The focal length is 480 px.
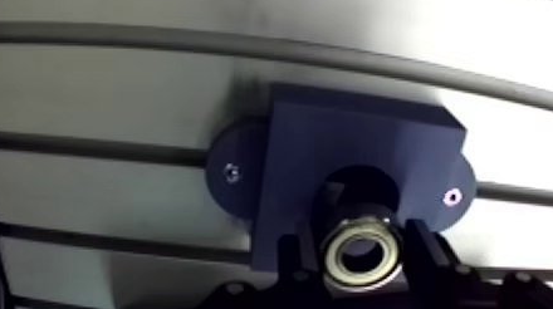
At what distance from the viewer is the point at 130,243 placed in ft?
0.745

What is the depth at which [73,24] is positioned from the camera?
18.1cm

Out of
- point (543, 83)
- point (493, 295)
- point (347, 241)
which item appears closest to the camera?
point (493, 295)

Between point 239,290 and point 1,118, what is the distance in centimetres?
13.9

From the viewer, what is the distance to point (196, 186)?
0.209 metres

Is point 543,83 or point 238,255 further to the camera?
point 238,255

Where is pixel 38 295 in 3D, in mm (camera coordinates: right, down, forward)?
(-131, 75, 233)

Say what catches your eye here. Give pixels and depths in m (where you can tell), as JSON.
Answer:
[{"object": "round bore", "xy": [358, 186], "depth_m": 0.176}, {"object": "silver ring bearing", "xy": [360, 258]}, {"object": "dark blue housing", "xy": [350, 152], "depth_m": 0.177}]

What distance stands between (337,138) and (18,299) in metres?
0.202

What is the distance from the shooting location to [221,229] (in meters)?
0.219

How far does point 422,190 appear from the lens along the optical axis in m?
0.185

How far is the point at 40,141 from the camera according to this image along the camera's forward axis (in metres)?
0.202

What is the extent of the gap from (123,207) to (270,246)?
7.1 centimetres

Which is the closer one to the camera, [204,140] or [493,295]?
[493,295]

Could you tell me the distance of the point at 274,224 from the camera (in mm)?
188

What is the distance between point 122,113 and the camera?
0.192m

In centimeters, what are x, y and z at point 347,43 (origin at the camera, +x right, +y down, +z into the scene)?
(2.7, -4.4, 18.4)

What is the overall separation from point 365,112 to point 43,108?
0.132m
